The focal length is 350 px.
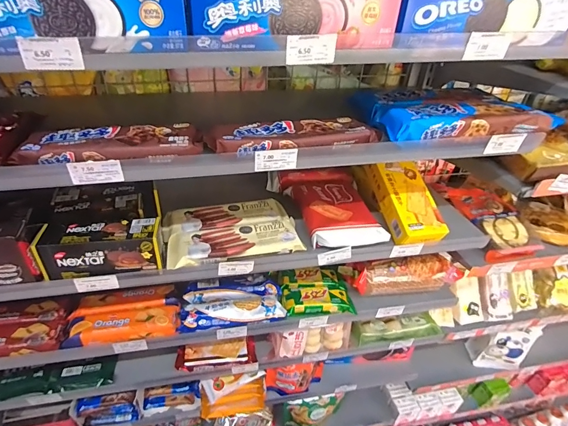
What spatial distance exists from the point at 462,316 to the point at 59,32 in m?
0.871

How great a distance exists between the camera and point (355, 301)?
26.79 inches

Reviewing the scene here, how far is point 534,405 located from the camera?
4.052 ft

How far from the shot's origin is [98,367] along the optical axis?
2.091ft

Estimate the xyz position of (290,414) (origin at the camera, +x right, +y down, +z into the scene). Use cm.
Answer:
(1.3, 50.7, 87.5)

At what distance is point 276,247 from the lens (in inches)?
20.90

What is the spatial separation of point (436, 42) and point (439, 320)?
608mm

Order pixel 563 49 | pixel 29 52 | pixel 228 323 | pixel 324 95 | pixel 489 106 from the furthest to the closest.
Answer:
pixel 324 95
pixel 228 323
pixel 489 106
pixel 563 49
pixel 29 52

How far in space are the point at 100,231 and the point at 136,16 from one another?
28.3cm

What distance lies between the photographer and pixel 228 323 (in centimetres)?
58.3

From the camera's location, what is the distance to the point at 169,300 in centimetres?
60.9

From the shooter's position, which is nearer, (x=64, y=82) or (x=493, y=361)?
(x=64, y=82)

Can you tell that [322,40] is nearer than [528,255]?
Yes

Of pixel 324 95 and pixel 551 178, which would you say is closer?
pixel 551 178

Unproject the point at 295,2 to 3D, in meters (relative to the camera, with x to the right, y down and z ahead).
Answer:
(0.011, -0.203, 0.337)

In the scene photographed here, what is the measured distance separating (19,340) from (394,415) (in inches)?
36.62

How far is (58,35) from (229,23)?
0.520 feet

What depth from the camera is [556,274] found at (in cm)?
84.1

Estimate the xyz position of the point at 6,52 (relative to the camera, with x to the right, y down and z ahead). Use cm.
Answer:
(-25.6, -14.9, 30.0)

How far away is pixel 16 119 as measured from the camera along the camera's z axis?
1.397ft

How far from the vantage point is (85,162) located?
14.61 inches

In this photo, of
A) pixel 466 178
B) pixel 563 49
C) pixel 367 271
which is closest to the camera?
pixel 563 49

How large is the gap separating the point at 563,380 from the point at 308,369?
856 mm
